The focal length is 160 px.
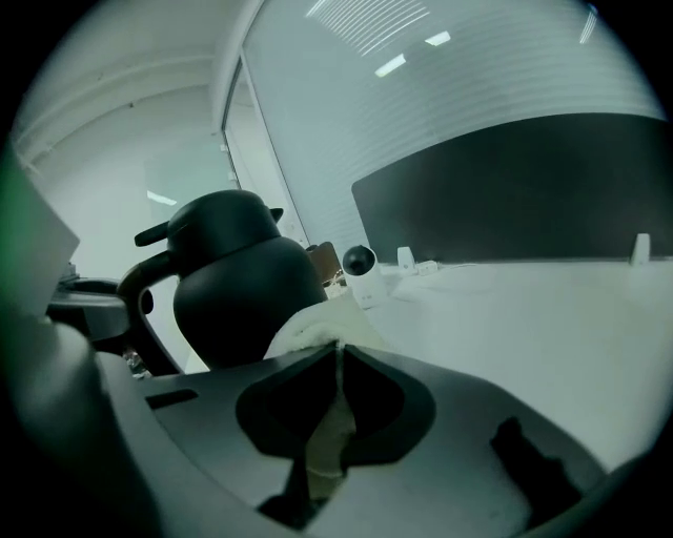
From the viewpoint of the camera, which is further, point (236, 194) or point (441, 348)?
point (441, 348)

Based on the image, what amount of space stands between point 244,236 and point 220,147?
1.978m

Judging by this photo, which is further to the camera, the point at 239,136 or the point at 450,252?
the point at 239,136

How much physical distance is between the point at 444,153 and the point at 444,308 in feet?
0.912

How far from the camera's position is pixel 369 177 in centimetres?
35.4

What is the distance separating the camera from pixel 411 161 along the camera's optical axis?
0.894ft

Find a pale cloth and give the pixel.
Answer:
(315, 328)

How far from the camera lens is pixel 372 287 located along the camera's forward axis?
0.950ft

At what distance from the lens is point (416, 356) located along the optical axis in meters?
0.164

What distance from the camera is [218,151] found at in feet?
3.808

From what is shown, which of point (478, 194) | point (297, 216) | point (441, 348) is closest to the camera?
point (441, 348)

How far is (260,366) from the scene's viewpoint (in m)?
0.065

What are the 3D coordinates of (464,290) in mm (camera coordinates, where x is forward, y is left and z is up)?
(231, -218, -40)

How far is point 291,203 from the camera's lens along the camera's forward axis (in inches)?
27.69

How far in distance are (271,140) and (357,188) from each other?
1.923ft

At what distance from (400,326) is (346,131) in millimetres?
518

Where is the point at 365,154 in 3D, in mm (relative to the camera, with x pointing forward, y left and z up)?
(382, -75, 313)

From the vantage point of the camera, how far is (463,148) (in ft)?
0.645
